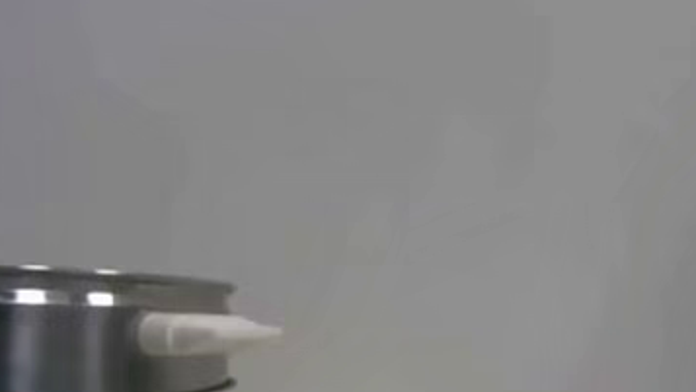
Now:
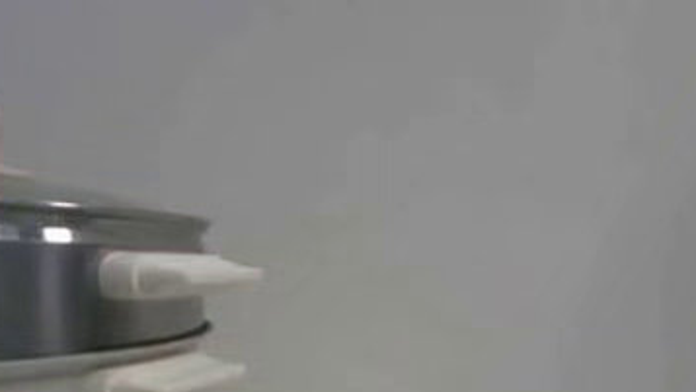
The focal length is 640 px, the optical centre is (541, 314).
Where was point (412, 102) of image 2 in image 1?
[419, 171]
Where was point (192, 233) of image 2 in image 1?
[219, 296]
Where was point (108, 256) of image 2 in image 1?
[147, 316]
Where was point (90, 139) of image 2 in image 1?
[123, 213]
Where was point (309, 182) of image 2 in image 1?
[323, 247]
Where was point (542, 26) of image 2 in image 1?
[538, 98]
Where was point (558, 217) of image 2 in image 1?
[558, 273]
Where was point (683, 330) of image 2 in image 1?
[682, 378]
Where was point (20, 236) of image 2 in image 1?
[69, 301]
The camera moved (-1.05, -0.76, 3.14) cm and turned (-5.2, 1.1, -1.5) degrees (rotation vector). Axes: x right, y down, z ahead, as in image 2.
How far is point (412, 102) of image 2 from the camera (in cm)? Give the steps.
In image 1: (419, 171)
Lens distortion: small
Corrected for the turn = (419, 171) rotated by (5.2, -1.1, 1.5) degrees = (408, 104)
Disparity in x = 408 - 412 = -4 px, too small to triangulate
Estimated depth ≈ 65.9 cm
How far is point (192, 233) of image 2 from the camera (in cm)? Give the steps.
In image 1: (219, 296)
Lens distortion: small
Corrected for the turn = (219, 296) rotated by (5.2, -1.1, 1.5) degrees = (202, 228)
Disparity in x = 202 - 192 = 10 px
Pixels from centre = 202 - 541 = -339 px
Depth = (focal length * move right - pixels from centre * move ahead) / disparity = (640 * (-1.05) - (-339) * 3.14) / 10 = (-672 - (-1064.46)) / 10 = 392.46 / 10 = 39.2 cm
